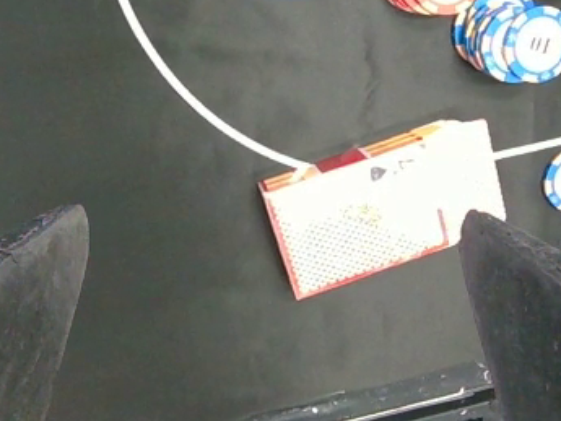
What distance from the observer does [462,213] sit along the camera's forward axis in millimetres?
354

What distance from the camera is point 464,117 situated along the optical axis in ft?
1.172

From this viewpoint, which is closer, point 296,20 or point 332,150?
point 296,20

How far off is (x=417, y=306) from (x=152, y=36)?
0.724 ft

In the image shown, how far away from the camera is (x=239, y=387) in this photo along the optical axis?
38.9 cm

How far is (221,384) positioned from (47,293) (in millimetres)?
273

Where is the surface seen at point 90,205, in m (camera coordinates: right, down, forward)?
(-0.100, -0.003, 0.338)

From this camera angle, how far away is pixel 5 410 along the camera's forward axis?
111 mm

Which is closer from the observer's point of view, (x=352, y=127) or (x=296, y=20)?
(x=296, y=20)

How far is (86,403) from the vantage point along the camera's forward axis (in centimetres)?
37.5

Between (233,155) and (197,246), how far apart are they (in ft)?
0.180

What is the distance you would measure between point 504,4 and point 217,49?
0.153m

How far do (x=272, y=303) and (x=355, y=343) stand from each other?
0.059 meters

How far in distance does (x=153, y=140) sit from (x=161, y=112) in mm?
15

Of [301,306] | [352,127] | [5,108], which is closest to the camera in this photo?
[5,108]

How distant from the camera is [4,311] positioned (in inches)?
4.25

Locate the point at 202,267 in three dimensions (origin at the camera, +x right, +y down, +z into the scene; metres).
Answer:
(-0.043, 0.031, 0.360)

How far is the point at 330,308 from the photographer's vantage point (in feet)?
1.254

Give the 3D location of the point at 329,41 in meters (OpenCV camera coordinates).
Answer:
(0.026, -0.089, 0.331)

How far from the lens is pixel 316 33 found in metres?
0.328

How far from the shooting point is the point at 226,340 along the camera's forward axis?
0.377 m

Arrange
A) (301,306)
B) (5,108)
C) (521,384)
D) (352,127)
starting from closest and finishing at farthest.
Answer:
(521,384), (5,108), (352,127), (301,306)

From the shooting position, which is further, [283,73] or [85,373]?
[85,373]
